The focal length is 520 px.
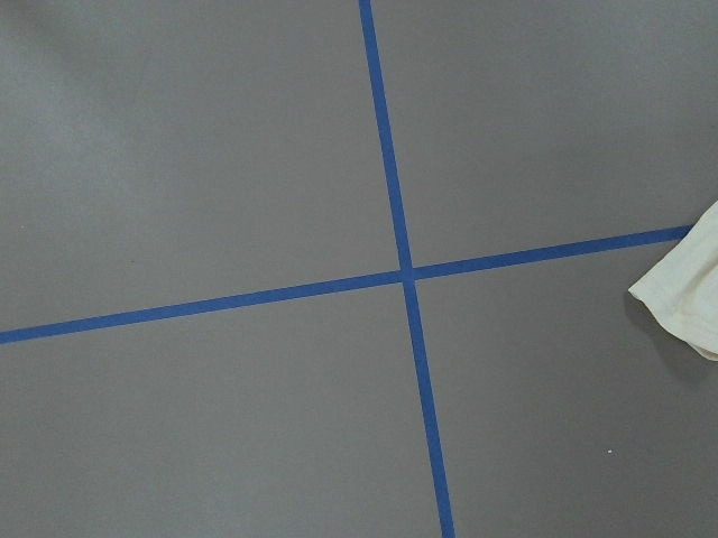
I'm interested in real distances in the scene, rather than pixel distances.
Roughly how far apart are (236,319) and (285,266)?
6.0 cm

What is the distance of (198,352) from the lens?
1.409ft

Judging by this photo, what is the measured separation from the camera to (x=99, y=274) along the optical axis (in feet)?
1.446

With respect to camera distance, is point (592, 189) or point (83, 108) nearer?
point (592, 189)

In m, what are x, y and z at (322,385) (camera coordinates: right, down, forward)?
(-0.030, 0.091, 0.420)

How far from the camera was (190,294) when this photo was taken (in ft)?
1.422

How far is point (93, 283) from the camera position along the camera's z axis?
44.1 centimetres

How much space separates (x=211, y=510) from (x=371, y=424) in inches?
5.79

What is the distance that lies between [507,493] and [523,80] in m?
0.330

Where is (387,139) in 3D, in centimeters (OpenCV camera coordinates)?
(2.3, -11.0, 43.1)

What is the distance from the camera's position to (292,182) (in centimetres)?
43.4

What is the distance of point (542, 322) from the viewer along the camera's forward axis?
16.16 inches

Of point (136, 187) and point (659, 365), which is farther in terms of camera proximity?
point (136, 187)

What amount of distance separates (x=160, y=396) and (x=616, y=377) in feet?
1.192

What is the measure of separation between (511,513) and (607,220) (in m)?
0.241

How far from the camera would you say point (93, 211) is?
44.5 centimetres

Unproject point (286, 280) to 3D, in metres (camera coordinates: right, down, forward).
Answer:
(-0.060, 0.007, 0.428)

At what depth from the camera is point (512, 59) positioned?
428 mm

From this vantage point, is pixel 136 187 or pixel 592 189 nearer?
pixel 592 189

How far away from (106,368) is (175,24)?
11.86 inches

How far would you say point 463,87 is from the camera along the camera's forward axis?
42.9cm
